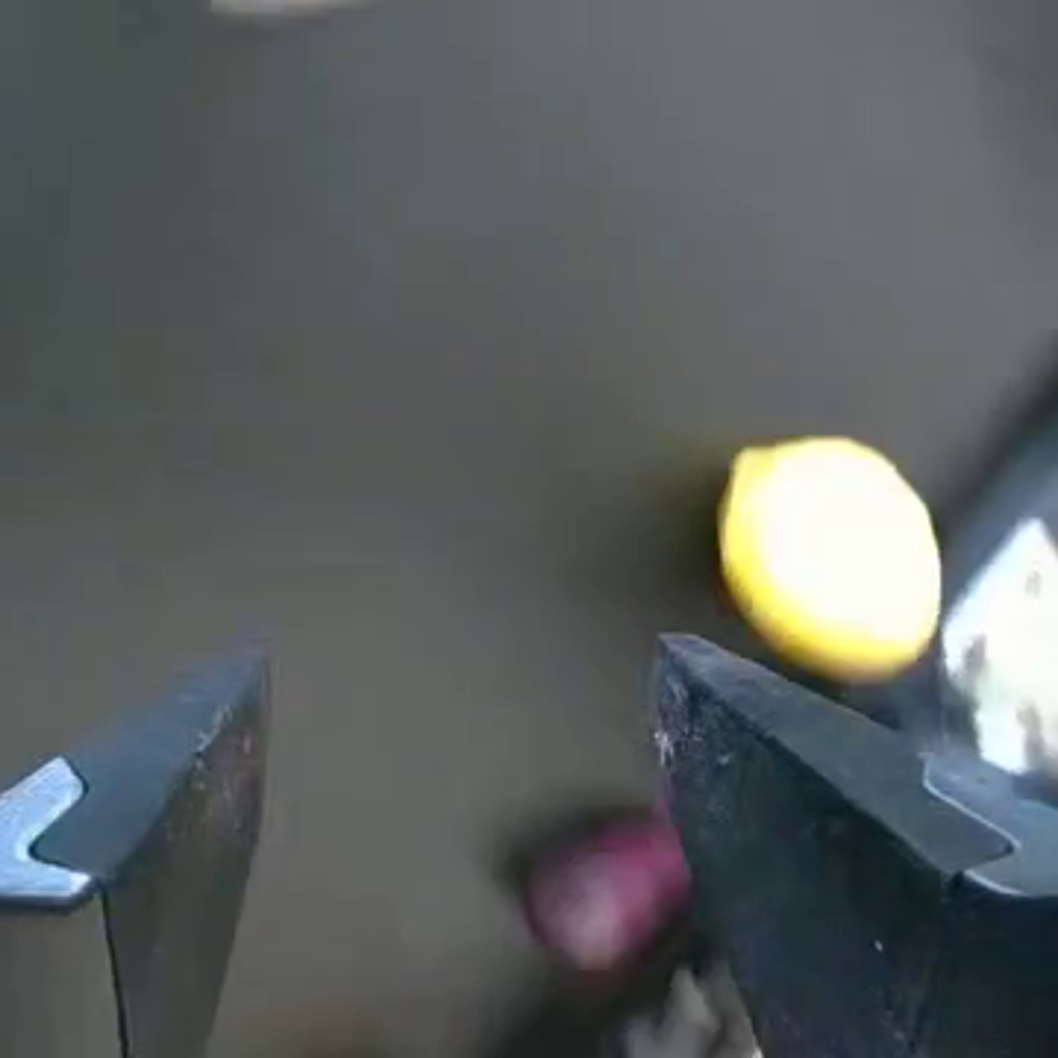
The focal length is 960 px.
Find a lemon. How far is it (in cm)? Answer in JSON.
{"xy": [827, 533], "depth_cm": 24.5}
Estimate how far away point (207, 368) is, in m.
0.208
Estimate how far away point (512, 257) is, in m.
0.229
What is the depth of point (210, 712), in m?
0.083
